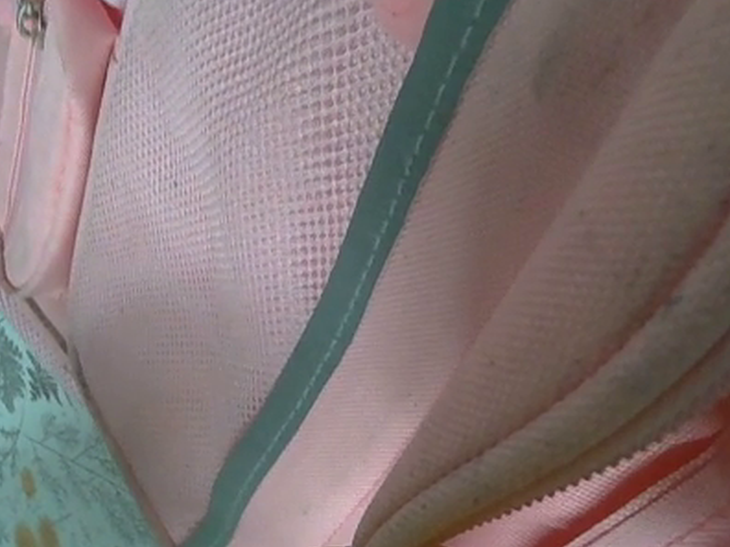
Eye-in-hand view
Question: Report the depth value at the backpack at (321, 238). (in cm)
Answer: 13.0 cm

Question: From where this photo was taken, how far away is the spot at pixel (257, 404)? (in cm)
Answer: 15.2 cm

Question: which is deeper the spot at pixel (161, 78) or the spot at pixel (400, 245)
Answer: the spot at pixel (161, 78)

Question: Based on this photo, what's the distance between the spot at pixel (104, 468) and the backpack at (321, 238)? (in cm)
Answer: 32.2 cm

